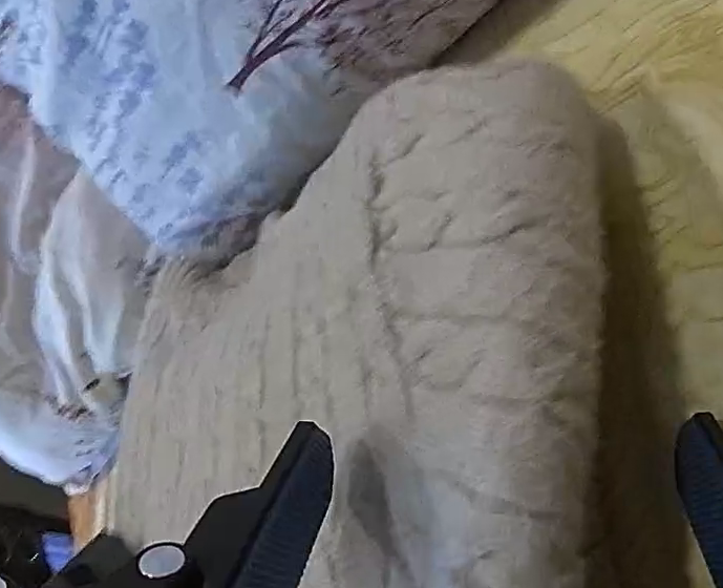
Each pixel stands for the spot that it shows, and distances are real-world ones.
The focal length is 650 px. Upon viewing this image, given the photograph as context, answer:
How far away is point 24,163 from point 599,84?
0.34 m

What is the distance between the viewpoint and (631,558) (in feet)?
0.38

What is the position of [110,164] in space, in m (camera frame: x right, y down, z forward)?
(-0.123, -0.059, 0.290)

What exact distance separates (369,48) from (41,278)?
31.8cm

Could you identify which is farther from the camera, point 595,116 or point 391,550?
point 595,116

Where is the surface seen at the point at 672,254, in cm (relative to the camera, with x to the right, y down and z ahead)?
(6.6, -0.8, 12.6)

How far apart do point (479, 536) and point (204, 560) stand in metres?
0.04

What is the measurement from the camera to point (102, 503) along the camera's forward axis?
627 mm

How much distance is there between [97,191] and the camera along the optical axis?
14.18 inches

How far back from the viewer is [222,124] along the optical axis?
0.771 ft

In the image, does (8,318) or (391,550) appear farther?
(8,318)

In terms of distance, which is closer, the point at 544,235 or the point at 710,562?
the point at 710,562

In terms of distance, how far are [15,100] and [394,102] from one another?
28.8cm

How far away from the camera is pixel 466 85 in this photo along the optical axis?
13.7 centimetres

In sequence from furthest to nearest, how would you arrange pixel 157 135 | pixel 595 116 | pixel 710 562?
1. pixel 157 135
2. pixel 595 116
3. pixel 710 562

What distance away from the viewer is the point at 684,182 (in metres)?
0.13

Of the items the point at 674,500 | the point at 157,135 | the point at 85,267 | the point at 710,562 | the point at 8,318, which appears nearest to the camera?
the point at 710,562

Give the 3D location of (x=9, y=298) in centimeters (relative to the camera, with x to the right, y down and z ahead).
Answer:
(-26.2, 0.6, 42.6)

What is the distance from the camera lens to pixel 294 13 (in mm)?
188

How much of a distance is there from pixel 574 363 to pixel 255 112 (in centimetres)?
16.2

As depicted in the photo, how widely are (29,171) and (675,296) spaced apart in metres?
0.37

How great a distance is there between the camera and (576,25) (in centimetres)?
16.9

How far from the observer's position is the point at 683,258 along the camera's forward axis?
123 millimetres
